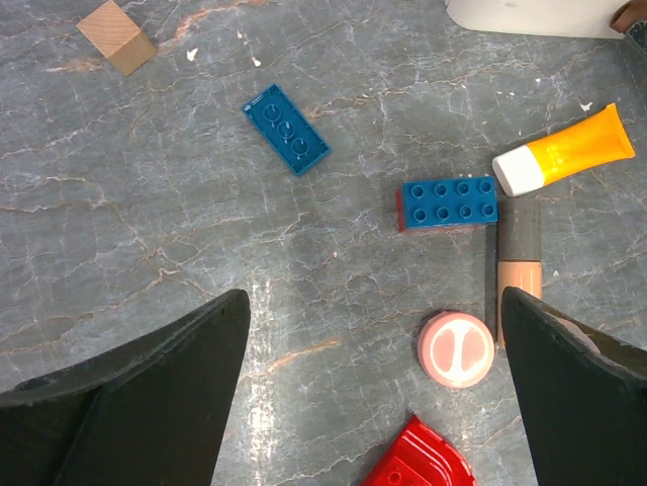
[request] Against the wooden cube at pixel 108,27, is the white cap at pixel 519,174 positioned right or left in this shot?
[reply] Right
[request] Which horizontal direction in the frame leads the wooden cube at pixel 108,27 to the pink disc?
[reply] Right
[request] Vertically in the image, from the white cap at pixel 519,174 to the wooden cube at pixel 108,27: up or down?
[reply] Up
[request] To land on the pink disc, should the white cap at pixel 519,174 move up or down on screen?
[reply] Down
